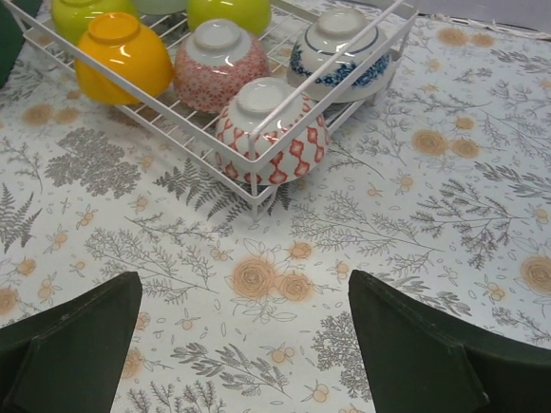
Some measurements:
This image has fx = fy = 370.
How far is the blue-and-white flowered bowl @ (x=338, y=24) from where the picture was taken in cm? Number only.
37.6
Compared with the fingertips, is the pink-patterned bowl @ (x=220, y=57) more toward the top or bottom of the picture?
top
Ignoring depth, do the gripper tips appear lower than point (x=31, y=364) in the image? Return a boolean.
false
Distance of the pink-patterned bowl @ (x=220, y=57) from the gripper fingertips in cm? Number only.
30.6
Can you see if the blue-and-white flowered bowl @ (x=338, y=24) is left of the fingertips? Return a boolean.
false
